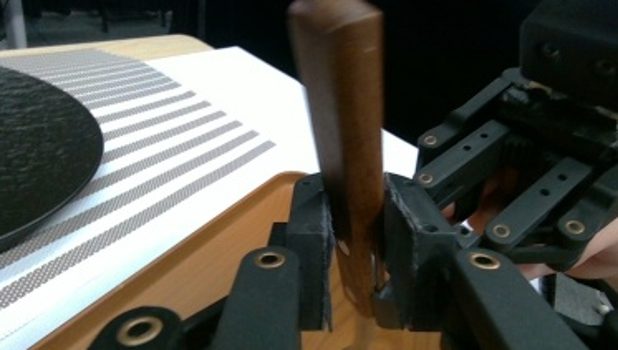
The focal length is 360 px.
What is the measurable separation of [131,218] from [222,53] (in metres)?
0.346

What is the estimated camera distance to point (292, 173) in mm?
334

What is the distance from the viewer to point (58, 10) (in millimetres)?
1872

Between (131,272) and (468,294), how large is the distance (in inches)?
8.40

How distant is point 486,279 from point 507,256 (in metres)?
0.059

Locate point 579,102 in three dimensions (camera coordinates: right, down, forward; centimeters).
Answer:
(10.8, -2.9, 13.8)

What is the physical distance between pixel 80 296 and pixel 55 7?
2218 mm

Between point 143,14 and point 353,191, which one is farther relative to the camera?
point 143,14

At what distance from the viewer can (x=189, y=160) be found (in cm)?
32.3

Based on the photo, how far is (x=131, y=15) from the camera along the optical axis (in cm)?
219.2

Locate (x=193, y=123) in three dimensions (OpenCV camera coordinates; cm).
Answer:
(-11.8, -5.2, 37.0)

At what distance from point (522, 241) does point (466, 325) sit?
0.062m

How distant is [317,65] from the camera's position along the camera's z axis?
69 mm

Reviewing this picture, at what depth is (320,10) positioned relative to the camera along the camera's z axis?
6.4cm

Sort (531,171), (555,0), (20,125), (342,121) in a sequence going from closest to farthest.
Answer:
(342,121), (555,0), (531,171), (20,125)

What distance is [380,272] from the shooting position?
9.8 centimetres

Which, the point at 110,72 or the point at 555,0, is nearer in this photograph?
the point at 555,0

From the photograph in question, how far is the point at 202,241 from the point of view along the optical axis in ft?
0.814

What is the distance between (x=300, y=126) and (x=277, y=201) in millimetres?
151

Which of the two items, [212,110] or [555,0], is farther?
[212,110]

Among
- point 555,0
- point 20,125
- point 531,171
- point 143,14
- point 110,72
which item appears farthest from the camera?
point 143,14

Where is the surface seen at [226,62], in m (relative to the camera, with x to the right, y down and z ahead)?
(-0.117, -0.160, 0.514)

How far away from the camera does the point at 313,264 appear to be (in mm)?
76
